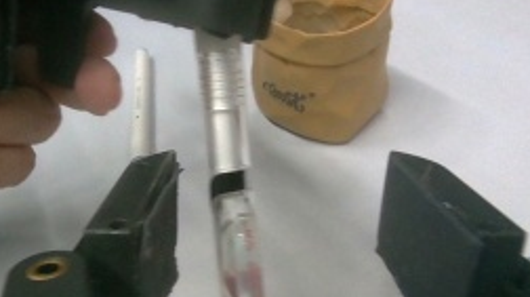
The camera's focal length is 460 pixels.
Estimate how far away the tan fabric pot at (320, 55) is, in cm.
25.8
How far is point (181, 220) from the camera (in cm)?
25.8
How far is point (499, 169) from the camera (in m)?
0.245
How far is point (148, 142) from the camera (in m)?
0.302
